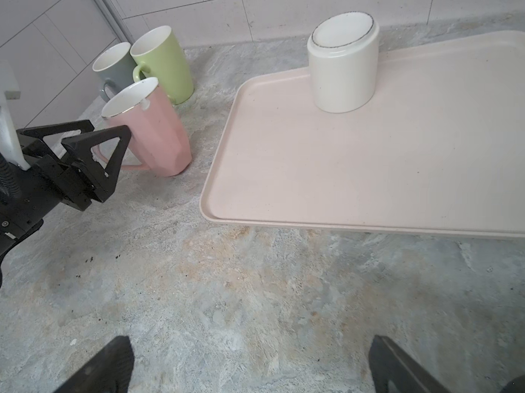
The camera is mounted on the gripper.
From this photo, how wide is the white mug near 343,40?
The white mug near 343,40 has a width of 83 mm.

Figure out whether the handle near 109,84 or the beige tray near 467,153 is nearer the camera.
The beige tray near 467,153 and the handle near 109,84 differ in depth, and the closer of them is the beige tray.

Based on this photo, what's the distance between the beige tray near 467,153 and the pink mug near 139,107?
The distance of the beige tray near 467,153 from the pink mug near 139,107 is about 371 mm.

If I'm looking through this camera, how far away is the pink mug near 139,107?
The pink mug near 139,107 appears at a camera distance of 305 mm.

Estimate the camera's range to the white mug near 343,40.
Measured from the camera, the white mug near 343,40 is 311 mm away.

